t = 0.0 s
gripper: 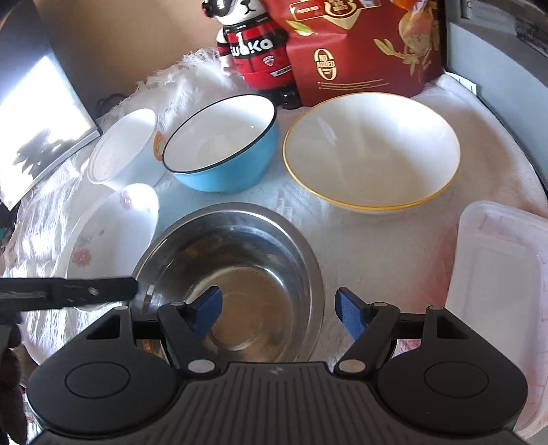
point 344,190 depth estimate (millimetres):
243
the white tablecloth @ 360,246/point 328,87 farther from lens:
point 328,87
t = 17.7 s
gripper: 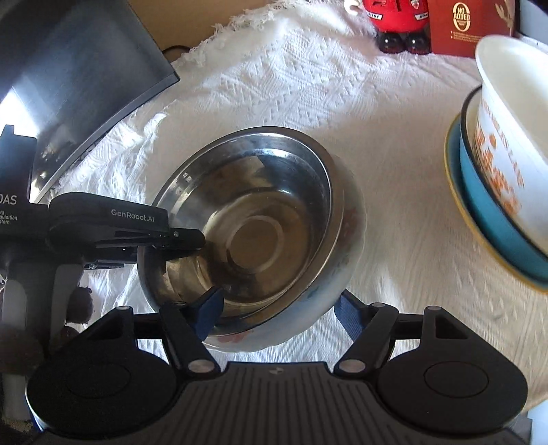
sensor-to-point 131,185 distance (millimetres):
287
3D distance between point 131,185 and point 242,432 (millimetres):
325
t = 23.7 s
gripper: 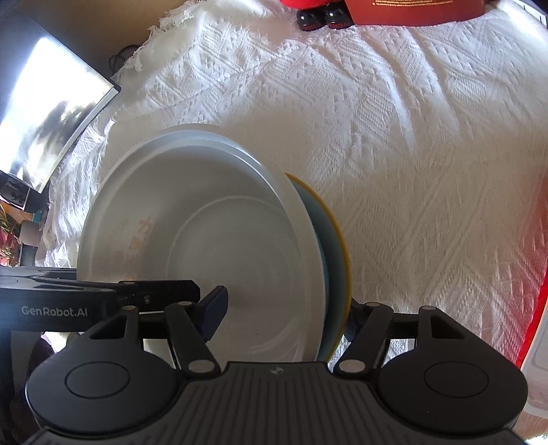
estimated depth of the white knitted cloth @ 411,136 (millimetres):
179
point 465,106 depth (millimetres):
158
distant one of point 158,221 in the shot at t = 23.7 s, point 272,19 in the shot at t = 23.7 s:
point 272,19 in the shot at t = 23.7 s
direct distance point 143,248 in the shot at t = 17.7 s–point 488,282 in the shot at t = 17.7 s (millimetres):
254
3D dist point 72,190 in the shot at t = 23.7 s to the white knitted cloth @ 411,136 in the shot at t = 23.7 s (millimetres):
664
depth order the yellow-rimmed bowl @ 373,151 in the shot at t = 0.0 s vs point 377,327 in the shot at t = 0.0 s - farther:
yellow-rimmed bowl @ 373,151 in the shot at t = 0.0 s
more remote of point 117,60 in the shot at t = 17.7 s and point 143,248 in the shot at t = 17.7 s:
point 117,60 in the shot at t = 17.7 s
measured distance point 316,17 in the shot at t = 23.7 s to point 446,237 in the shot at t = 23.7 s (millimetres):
320
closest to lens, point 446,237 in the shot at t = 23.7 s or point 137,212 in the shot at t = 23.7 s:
point 137,212 in the shot at t = 23.7 s
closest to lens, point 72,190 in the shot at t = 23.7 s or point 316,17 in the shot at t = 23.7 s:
point 316,17 in the shot at t = 23.7 s
